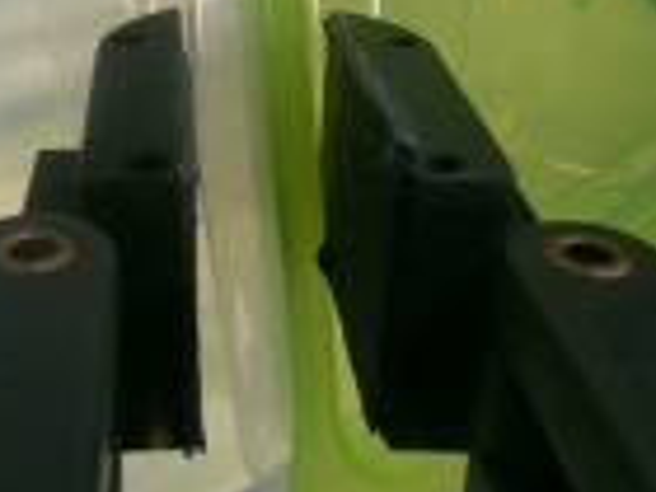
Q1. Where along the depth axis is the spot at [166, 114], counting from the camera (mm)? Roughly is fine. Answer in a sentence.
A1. The depth of the spot at [166, 114] is 90 mm.

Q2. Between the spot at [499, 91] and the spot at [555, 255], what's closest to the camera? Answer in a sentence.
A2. Of the spot at [499, 91] and the spot at [555, 255], the shallower in depth is the spot at [555, 255].

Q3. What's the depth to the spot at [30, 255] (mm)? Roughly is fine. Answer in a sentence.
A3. The spot at [30, 255] appears at a camera distance of 75 mm.

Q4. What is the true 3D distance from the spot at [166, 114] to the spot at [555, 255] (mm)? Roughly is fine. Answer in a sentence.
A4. distance from the spot at [166, 114] to the spot at [555, 255] is roughly 35 mm

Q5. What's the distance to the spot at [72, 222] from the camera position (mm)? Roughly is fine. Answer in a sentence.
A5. The camera's distance to the spot at [72, 222] comes out to 75 mm.

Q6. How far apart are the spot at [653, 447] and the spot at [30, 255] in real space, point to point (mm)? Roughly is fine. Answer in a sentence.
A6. Between the spot at [653, 447] and the spot at [30, 255], the distance is 44 mm.

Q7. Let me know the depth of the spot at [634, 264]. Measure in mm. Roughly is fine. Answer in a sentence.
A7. Seen from the camera, the spot at [634, 264] lies at a depth of 79 mm.

